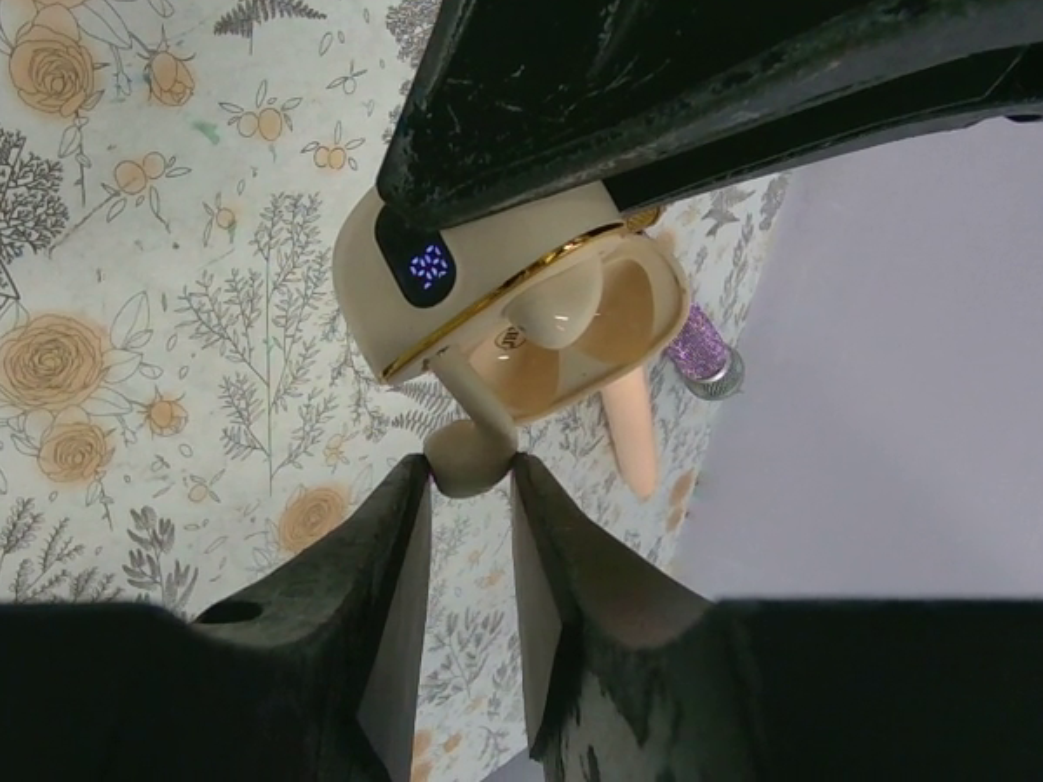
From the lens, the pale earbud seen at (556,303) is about 113 mm away.
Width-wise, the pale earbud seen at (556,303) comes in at 14 mm.
